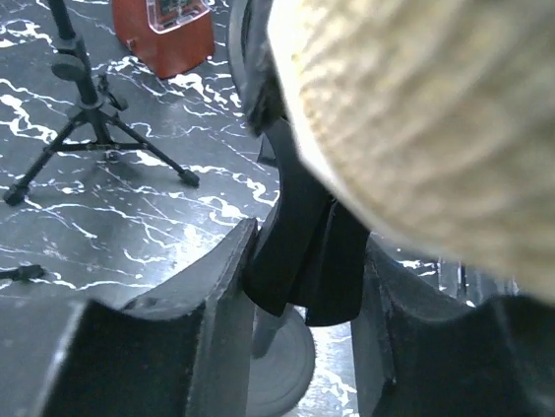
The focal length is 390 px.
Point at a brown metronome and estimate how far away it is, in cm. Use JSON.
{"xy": [162, 20], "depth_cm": 44.0}
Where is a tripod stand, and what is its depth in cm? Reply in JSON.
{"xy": [99, 104], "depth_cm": 34.9}
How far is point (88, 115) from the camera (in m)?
0.351
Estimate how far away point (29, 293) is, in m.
0.341
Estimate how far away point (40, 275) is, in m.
0.350
